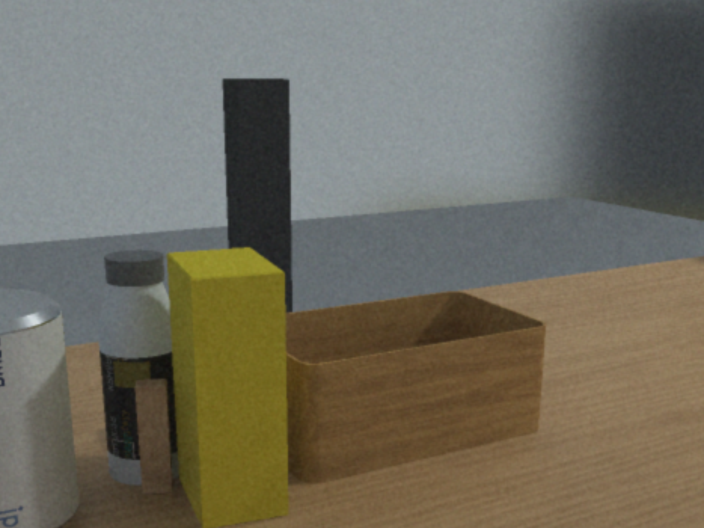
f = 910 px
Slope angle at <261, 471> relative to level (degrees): 90 deg
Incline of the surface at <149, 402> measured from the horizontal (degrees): 90 deg
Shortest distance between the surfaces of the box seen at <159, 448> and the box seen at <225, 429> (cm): 0.4 centimeters
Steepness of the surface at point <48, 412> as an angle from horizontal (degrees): 90 deg
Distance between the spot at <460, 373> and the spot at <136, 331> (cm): 18.3 centimeters
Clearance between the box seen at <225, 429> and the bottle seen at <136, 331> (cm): 0.3 centimeters
